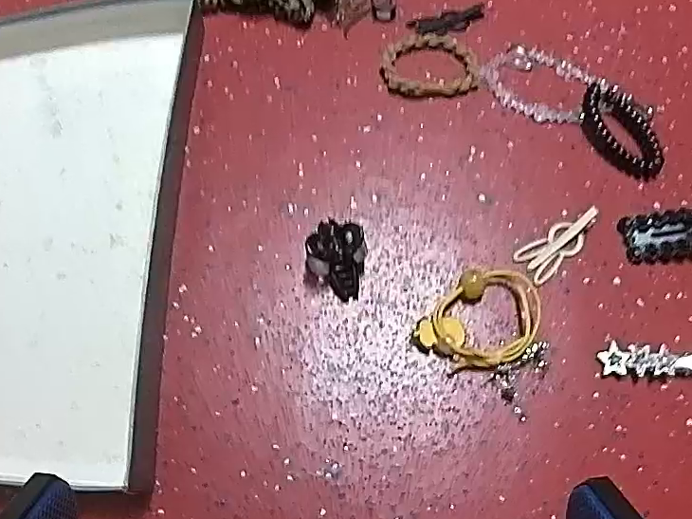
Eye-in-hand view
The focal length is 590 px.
The span of the small dark charm at column 336, row 250 from edge to edge is 2.7 cm.
Relative to the camera, the silver three-star clip at column 646, row 362 sits at a depth of 26.0 cm.
Judging by eye, the small dark charm at column 336, row 250 is 26.9 cm from the camera.
